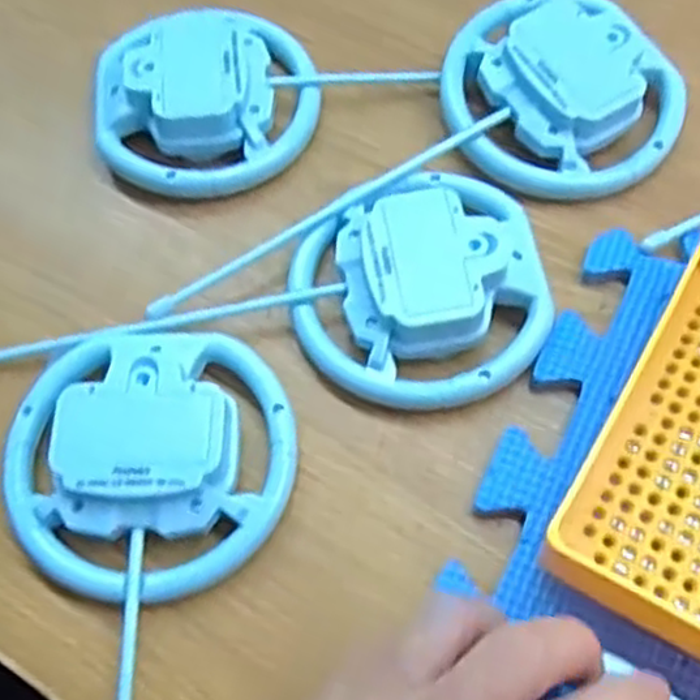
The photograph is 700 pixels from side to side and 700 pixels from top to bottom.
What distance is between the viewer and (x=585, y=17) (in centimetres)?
37.5

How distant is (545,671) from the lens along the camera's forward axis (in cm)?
22.2

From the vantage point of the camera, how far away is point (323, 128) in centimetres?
39.6

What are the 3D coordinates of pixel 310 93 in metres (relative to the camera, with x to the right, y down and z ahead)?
(-0.018, -0.117, 0.395)

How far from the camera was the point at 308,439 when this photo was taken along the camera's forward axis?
0.324 m

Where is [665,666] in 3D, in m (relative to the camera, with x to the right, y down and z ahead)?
(0.102, 0.103, 0.275)

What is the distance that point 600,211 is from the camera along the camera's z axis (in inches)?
14.65

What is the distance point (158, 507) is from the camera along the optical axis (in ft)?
0.958

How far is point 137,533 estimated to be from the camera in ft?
0.961

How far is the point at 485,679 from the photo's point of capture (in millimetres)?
216

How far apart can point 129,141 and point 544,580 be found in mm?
260

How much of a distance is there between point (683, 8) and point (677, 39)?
2.1 centimetres

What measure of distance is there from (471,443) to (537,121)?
0.144 metres

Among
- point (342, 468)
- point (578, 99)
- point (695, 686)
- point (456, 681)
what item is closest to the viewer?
point (456, 681)

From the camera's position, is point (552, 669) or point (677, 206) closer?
point (552, 669)

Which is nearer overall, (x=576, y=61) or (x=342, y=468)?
(x=342, y=468)

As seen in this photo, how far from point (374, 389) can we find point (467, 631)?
110 millimetres

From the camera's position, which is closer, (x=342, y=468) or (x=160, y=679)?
(x=160, y=679)

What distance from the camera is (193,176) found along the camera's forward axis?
370 mm

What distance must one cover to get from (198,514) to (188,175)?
6.01 inches

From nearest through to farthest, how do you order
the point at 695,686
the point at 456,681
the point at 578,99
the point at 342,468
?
the point at 456,681
the point at 695,686
the point at 342,468
the point at 578,99

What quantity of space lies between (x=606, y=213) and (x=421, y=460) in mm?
142

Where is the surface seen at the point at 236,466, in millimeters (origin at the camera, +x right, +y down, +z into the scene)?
(-41, 42, 307)
